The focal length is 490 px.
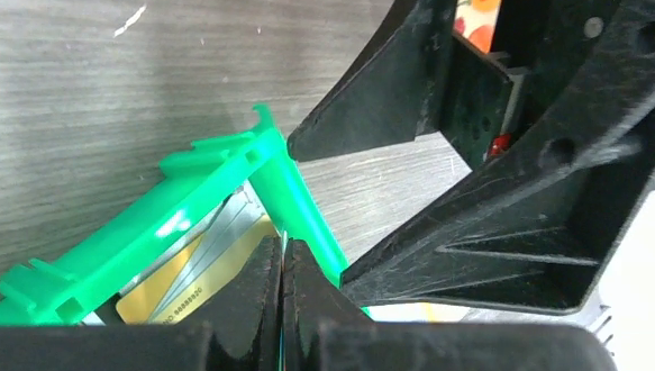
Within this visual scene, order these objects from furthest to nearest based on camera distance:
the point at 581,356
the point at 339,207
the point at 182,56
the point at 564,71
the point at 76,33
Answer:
1. the point at 339,207
2. the point at 182,56
3. the point at 76,33
4. the point at 564,71
5. the point at 581,356

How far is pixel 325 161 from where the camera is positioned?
1.109 feet

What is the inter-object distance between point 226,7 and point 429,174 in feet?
0.76

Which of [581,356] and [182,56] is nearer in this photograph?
[581,356]

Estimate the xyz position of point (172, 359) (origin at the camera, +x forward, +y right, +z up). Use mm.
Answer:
(32, -11, -12)

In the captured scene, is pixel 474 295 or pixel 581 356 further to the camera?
pixel 474 295

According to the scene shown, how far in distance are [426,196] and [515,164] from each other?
290 mm

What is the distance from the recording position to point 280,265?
116 millimetres

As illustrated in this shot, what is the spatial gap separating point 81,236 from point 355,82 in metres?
0.15

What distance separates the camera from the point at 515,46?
0.20 m

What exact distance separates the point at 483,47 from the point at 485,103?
12.0 cm

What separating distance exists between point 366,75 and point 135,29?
0.402 feet

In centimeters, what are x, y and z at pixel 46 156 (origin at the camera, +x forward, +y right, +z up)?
(21.0, -12.8, 1.3)

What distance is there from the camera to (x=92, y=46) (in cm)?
22.5

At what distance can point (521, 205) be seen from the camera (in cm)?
14.9

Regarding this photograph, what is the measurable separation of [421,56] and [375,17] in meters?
0.18

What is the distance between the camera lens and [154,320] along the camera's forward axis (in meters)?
0.22

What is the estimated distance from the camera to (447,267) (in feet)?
0.52

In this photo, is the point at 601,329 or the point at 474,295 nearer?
the point at 474,295

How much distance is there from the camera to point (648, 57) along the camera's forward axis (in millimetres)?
115

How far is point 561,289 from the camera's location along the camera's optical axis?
0.556 ft

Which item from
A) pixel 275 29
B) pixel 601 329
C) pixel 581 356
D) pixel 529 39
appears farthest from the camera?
pixel 601 329

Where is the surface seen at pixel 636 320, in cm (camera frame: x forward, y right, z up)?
(75.3, 45.7, -20.2)
